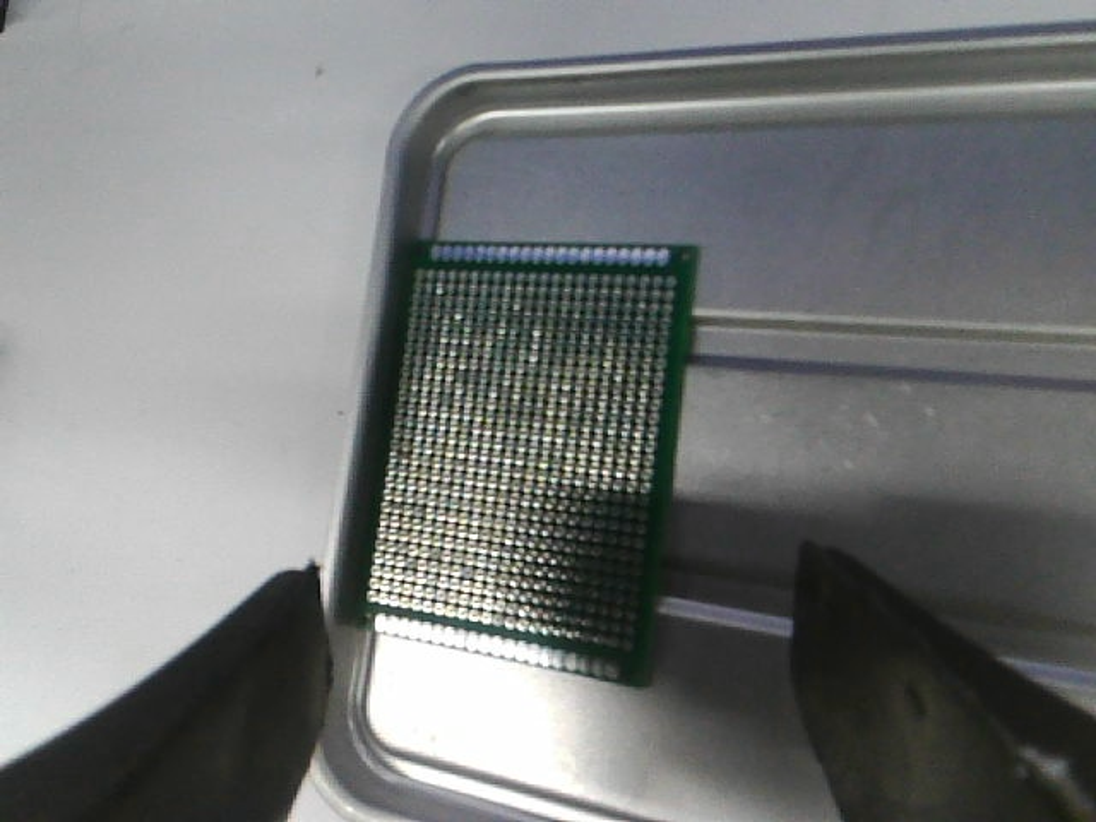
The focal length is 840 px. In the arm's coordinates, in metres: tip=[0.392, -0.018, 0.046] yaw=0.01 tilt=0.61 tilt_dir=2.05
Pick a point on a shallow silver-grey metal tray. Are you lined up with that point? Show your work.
Shallow silver-grey metal tray: pixel (884, 201)
Spot straight below the gripper: (627, 603)
Offset right in the image ≈ 0.049 m
Offset up in the image ≈ 0.069 m
Image right, in the arm's axes = (cos(yaw), sin(yaw)) = (cos(0.01), sin(0.01)) = (1.000, 0.010)
Image up, in the arm's axes = (-sin(yaw), cos(yaw)) = (-0.010, 1.000)
Move = offset right × image right + offset up × image up = 0.049 × (1.000, 0.010) + 0.069 × (-0.010, 1.000) = (0.048, 0.069) m
Target = tip + move = (0.392, -0.018) + (0.048, 0.069) = (0.440, 0.051) m
Length of the move = √(0.048² + 0.069²) = 0.084 m
Lined up (within 0.02 m)? 0.084 ≥ 0.02, so no
